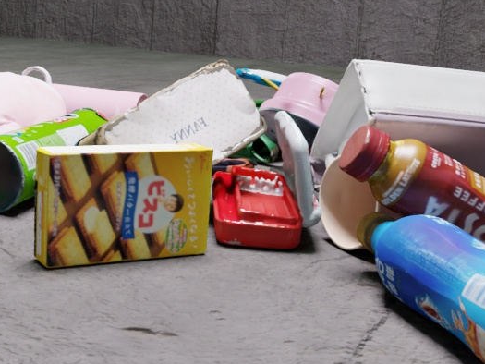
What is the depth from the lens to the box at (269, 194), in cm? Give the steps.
Opposite edges: (278, 110), (278, 250)
Actual size across the line of sight: about 13.0 cm
Size in the image = 250 - 110 = 140 px
Focal length: about 850 px
Distance from the camera = focal length * actual size / size in the image = 850 * 13.0 / 140 = 78.9 cm
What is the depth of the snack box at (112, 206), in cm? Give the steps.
Opposite edges: (35, 206), (209, 206)
Actual size across the line of sight: about 13.5 cm
Size in the image = 209 - 35 = 174 px
Distance from the camera = focal length * actual size / size in the image = 850 * 13.5 / 174 = 65.9 cm
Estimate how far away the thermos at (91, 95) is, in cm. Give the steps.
Opposite edges: (21, 72), (138, 103)
Actual size across the line of sight: about 17.5 cm
Size in the image = sqrt((138 - 21)^2 + (103 - 72)^2) = 121 px
Distance from the camera = focal length * actual size / size in the image = 850 * 17.5 / 121 = 122.9 cm
